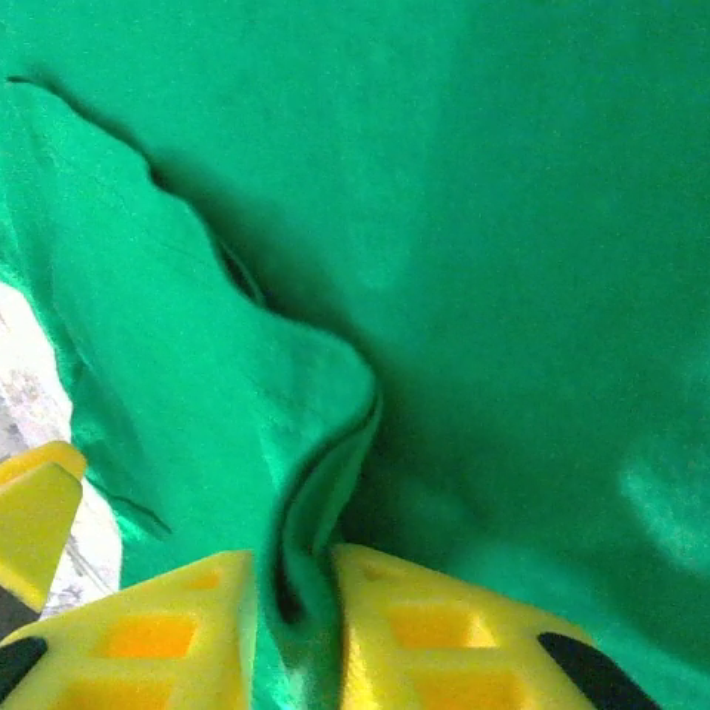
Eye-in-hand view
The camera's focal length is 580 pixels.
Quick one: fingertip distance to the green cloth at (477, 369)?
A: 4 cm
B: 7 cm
A
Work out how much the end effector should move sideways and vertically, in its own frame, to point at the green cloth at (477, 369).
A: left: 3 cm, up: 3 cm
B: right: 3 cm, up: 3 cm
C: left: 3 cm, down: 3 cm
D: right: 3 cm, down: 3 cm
B
